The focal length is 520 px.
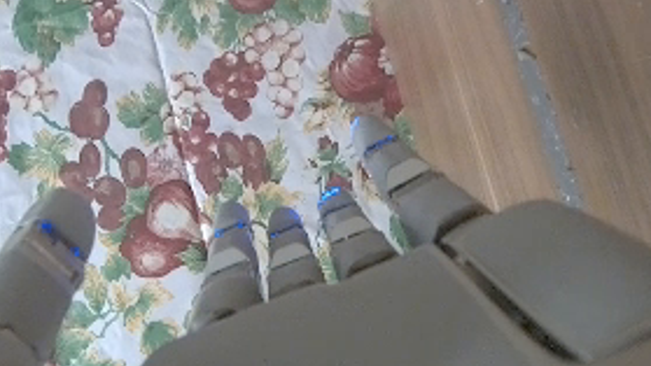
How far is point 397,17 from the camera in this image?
45.1 cm

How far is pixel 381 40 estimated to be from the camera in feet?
1.713

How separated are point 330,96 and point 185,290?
21.9cm

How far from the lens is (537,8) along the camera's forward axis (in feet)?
0.762

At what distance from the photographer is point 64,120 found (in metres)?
0.490

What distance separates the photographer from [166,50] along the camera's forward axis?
504 mm

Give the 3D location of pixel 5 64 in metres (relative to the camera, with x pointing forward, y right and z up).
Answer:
(0.493, -0.323, 0.110)

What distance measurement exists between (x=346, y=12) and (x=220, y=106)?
153 millimetres

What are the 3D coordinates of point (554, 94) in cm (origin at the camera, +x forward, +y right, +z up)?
(23.9, 9.9, 3.7)

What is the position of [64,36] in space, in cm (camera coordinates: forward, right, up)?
(49.9, -26.5, 13.7)

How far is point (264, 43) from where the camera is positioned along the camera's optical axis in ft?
1.679

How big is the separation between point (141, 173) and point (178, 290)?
0.108m

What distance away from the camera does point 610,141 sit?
0.690 feet

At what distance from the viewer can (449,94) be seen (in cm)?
37.9

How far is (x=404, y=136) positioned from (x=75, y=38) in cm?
34.1

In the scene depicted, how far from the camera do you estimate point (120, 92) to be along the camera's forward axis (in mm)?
496
